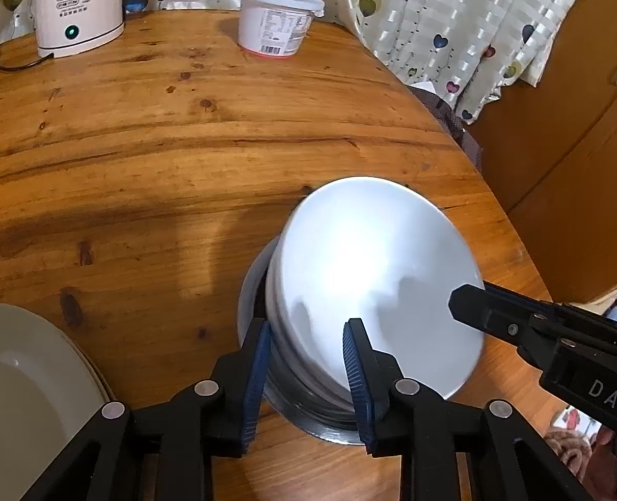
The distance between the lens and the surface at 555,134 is 67.1 cm.
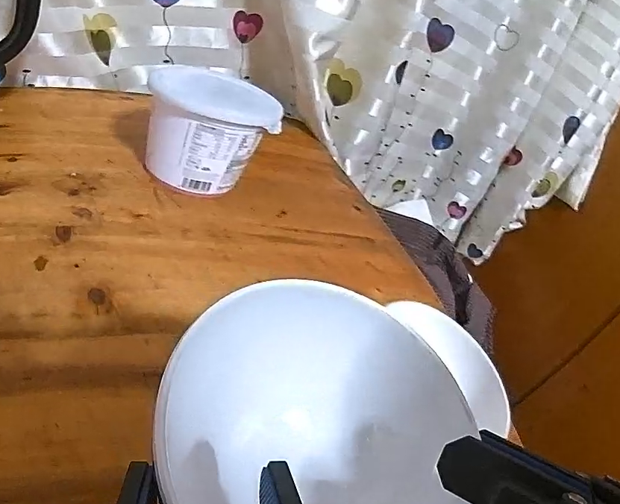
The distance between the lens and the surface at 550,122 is 80.1 cm.
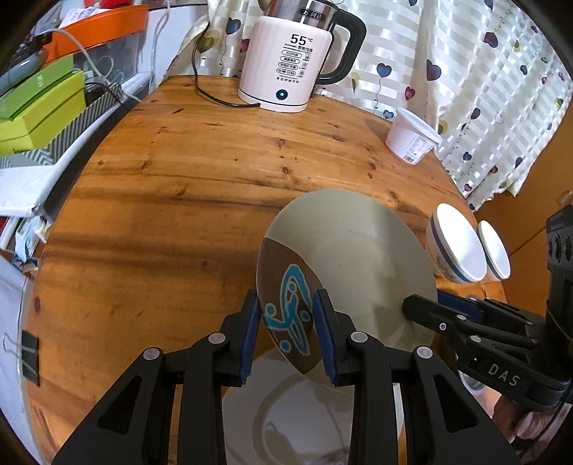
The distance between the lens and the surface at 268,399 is 12.6 cm.
